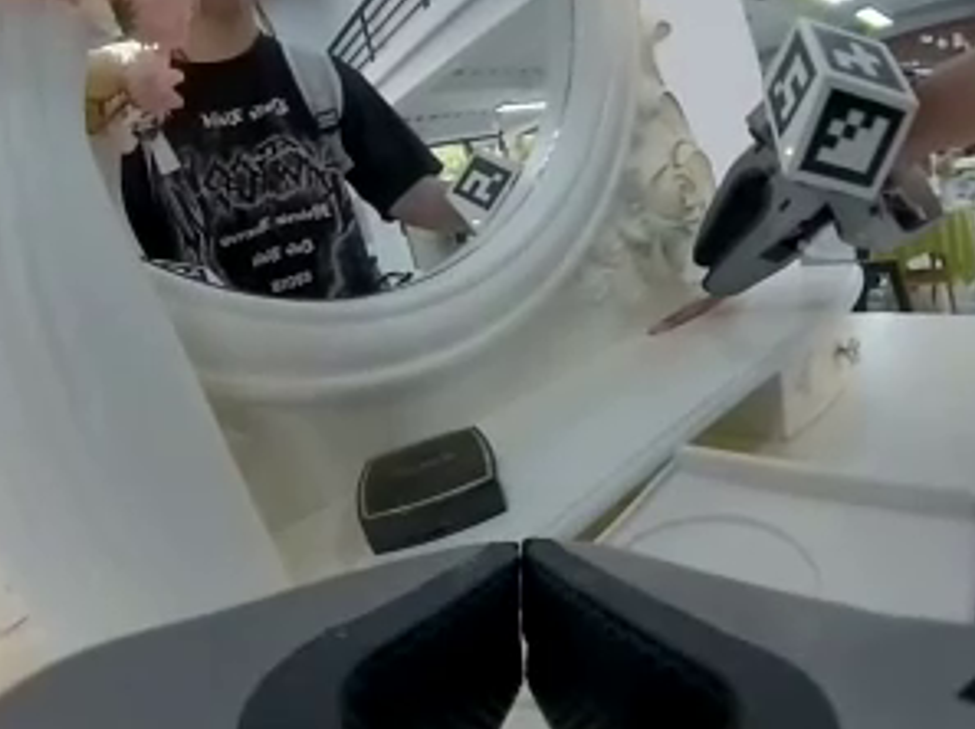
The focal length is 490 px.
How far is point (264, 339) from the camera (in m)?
0.21
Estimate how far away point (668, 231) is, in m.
0.42
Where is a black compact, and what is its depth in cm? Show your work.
Location: (428, 484)
Opposite edges: (359, 513), (496, 468)
Span in pixels = √((496 − 359)² + (513 − 468)²) = 144 px
True span ≈ 6.4 cm
Distance = focal length × true span ÷ span in pixels = 490 × 6.4 ÷ 144 = 21.8 cm
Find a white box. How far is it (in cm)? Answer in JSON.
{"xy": [832, 546], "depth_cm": 15.4}
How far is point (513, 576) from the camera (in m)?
0.10
